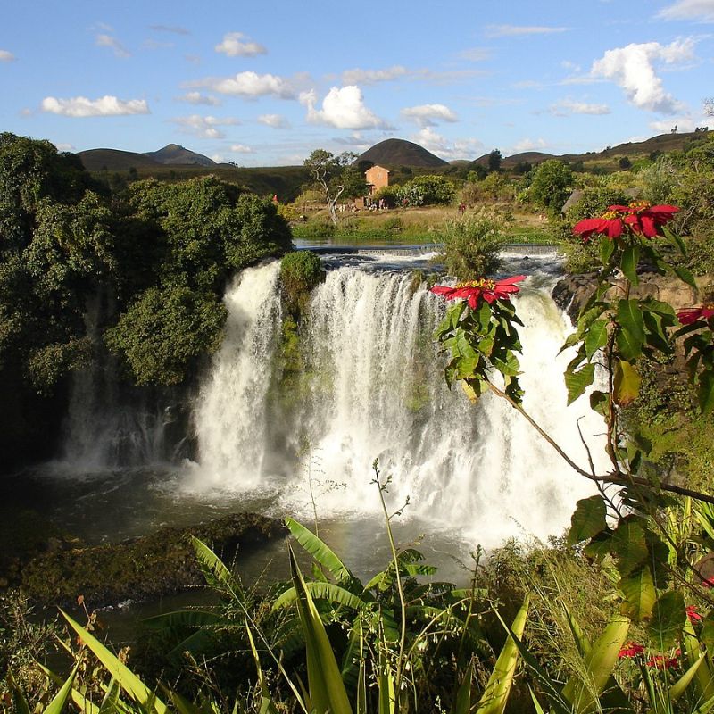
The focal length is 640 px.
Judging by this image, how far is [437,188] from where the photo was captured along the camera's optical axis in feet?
136

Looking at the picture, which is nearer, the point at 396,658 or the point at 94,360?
the point at 396,658

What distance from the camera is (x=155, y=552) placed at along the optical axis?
10.6 metres

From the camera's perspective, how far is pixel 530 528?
11648mm

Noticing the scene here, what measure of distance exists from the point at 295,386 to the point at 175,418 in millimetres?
3193

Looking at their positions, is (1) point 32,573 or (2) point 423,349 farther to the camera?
(2) point 423,349

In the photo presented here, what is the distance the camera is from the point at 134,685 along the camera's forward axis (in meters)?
2.74

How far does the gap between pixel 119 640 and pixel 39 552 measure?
3.00 meters

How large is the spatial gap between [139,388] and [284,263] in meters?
4.75

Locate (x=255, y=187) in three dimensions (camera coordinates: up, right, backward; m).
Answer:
(18.13, -10.86, -68.69)

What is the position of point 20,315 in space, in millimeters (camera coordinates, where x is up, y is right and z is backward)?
(893, -7247, -13781)

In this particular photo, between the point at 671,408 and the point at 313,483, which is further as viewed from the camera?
the point at 313,483

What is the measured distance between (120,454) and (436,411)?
788 centimetres

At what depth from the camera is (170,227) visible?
15.8m

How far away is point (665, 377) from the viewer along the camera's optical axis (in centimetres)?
1149

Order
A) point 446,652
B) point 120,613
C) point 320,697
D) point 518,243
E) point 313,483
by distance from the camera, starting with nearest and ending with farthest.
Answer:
point 320,697, point 446,652, point 120,613, point 313,483, point 518,243

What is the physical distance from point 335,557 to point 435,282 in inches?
380

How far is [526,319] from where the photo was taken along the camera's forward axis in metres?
12.6

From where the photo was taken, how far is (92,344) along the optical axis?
14734mm

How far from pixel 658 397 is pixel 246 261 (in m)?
9.58

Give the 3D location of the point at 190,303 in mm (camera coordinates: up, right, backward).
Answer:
(1241, -3889, -14969)

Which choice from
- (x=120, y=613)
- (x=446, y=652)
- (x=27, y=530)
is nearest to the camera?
(x=446, y=652)

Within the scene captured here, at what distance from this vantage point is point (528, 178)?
42062mm
